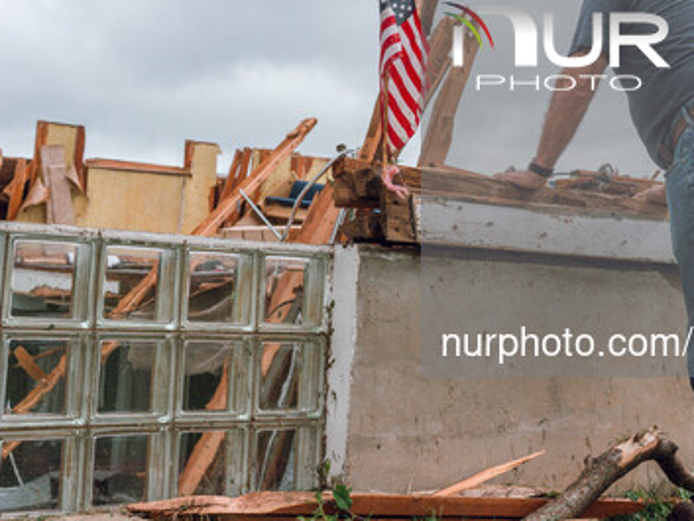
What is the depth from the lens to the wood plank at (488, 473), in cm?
308.7
